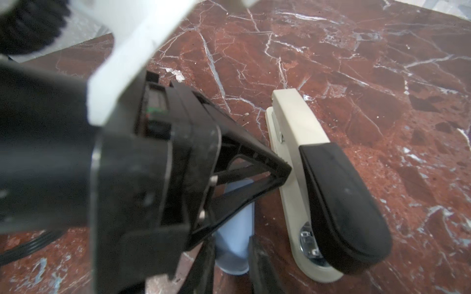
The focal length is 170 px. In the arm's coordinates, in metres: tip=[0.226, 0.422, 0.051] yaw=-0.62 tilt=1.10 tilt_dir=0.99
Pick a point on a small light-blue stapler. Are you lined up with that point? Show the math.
Small light-blue stapler: pixel (236, 236)
Going straight down, the gripper lands at: (228, 245)
Error right in the picture ≈ 0.005 m
Error up in the picture ≈ 0.005 m
Picture right, in the arm's axes = (cos(yaw), sin(yaw)) = (cos(-0.62), sin(-0.62)) = (0.814, -0.581)
Picture up, in the arm's axes = (-sin(yaw), cos(yaw)) = (0.581, 0.814)
Move = error right × picture right + error up × picture up = 0.005 × (0.814, -0.581) + 0.005 × (0.581, 0.814) = (0.007, 0.001) m
Target = tip + move = (0.226, 0.422) + (0.007, 0.001) = (0.233, 0.423) m
Distance to move = √(0.007² + 0.001²) = 0.007 m
Lined up (within 0.02 m)? 0.007 < 0.02, so yes
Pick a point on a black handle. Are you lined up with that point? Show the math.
Black handle: pixel (306, 157)
Going straight down, the gripper lands at: (228, 245)
Error right in the picture ≈ 0.051 m
Error up in the picture ≈ 0.042 m
Picture right, in the arm's axes = (cos(yaw), sin(yaw)) = (cos(-0.62), sin(-0.62)) = (0.814, -0.581)
Picture up, in the arm's axes = (-sin(yaw), cos(yaw)) = (0.581, 0.814)
Move = error right × picture right + error up × picture up = 0.051 × (0.814, -0.581) + 0.042 × (0.581, 0.814) = (0.066, 0.005) m
Target = tip + move = (0.226, 0.422) + (0.066, 0.005) = (0.292, 0.427) m
Distance to move = √(0.066² + 0.005²) = 0.066 m
Lined up (within 0.02 m)? 0.066 ≥ 0.02, so no
